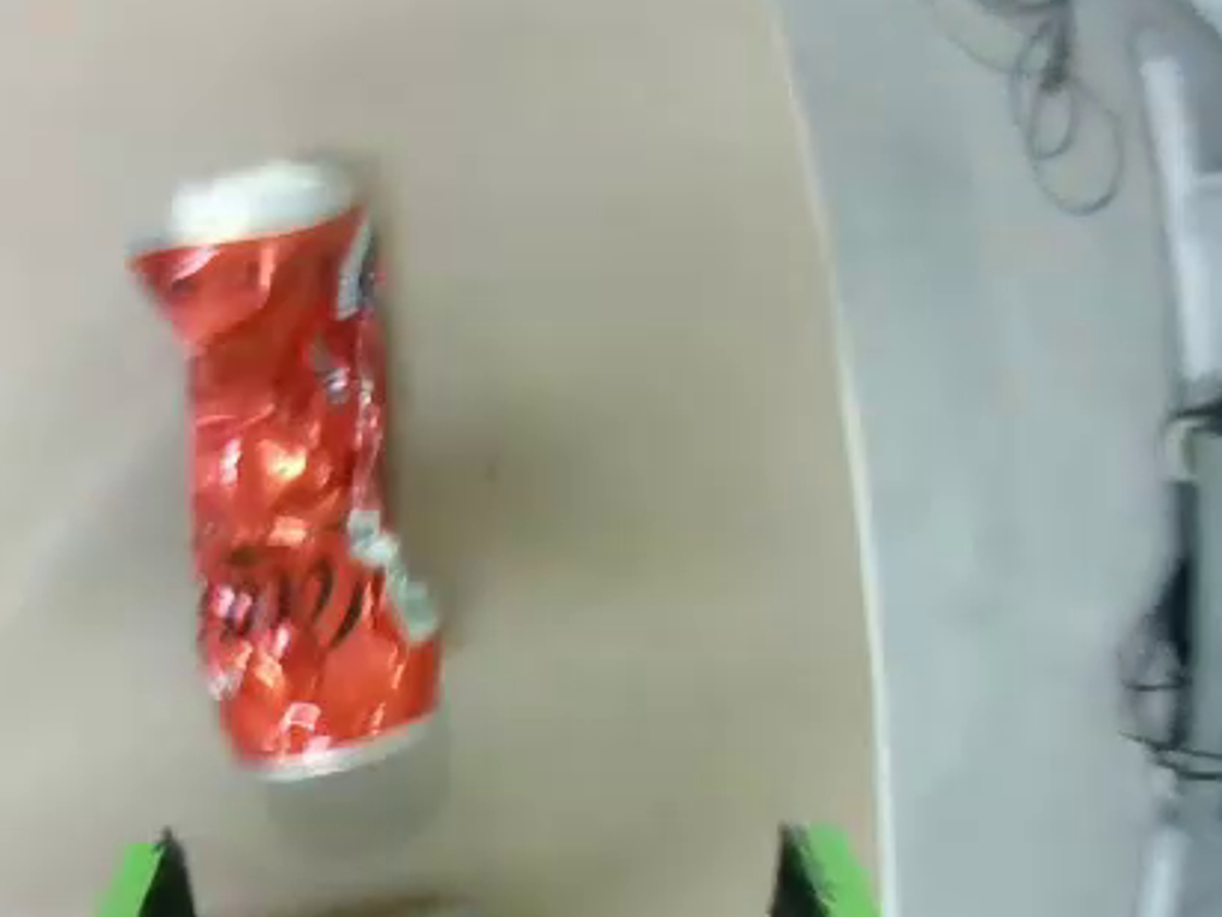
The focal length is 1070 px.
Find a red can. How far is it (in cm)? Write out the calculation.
Position in the image: (295, 553)
Endpoints: (241, 174), (342, 768)
Span in pixels = √((342 - 241)² + (768 - 174)²) = 603 px
True span ≈ 12.8 cm
Depth = focal length × true span / span in pixels = 1070 × 12.8 / 603 = 22.7 cm
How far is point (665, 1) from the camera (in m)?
0.235
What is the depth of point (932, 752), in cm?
128.5
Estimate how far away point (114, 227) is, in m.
0.240
